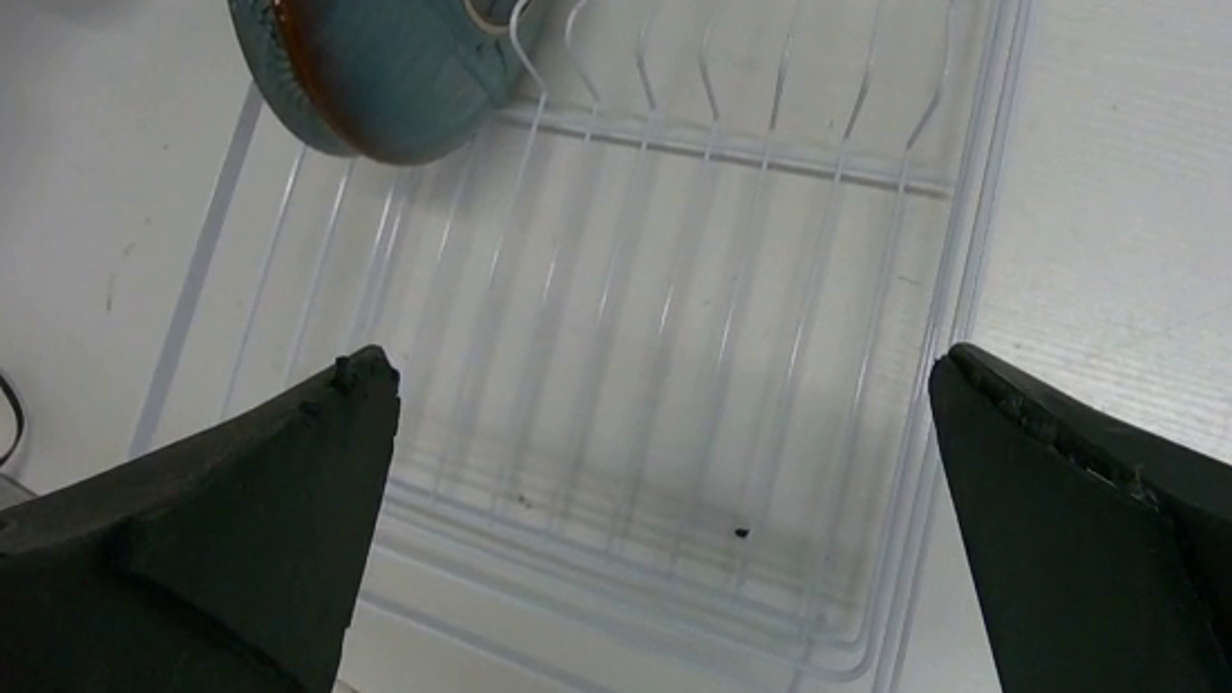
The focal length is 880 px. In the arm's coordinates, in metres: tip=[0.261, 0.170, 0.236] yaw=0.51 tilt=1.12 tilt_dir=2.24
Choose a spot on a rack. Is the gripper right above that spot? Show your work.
Rack: at (665, 309)
Where the gripper would land: (846, 420)
Error right in the picture ≈ -0.081 m
Error up in the picture ≈ 0.052 m
Picture right, in the arm's axes = (cos(yaw), sin(yaw)) = (cos(0.51), sin(0.51)) = (0.873, 0.488)
Picture up, in the arm's axes = (-sin(yaw), cos(yaw)) = (-0.488, 0.873)
Move = error right × picture right + error up × picture up = -0.081 × (0.873, 0.488) + 0.052 × (-0.488, 0.873) = (-0.096, 0.006) m
Goal = tip + move = (0.261, 0.170) + (-0.096, 0.006) = (0.165, 0.176) m
Distance to move = √((-0.096)² + 0.006²) = 0.096 m
Lined up (within 0.02 m)? 0.096 ≥ 0.02, so no
